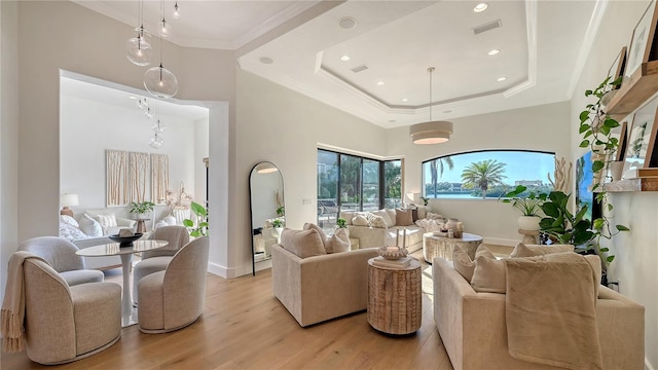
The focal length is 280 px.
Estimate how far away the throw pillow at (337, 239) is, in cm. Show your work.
Edge pixels: (338, 228), (338, 252)
Real span ≈ 27.1 cm
Span in pixels = 252 - 228 = 24 px
Distance = focal length × real span / span in pixels = 280 × 27.1 / 24 = 316.2 cm
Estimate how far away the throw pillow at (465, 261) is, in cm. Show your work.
Edge pixels: (456, 244), (469, 283)
Real span ≈ 32.7 cm
Span in pixels = √((469 - 456)² + (283 - 244)²) = 41 px
Distance = focal length × real span / span in pixels = 280 × 32.7 / 41 = 223.3 cm
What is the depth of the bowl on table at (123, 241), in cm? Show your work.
Edge pixels: (108, 237), (142, 235)
Real span ≈ 35.6 cm
Span in pixels = √((142 - 108)² + (237 - 235)²) = 34 px
Distance = focal length × real span / span in pixels = 280 × 35.6 / 34 = 293.2 cm
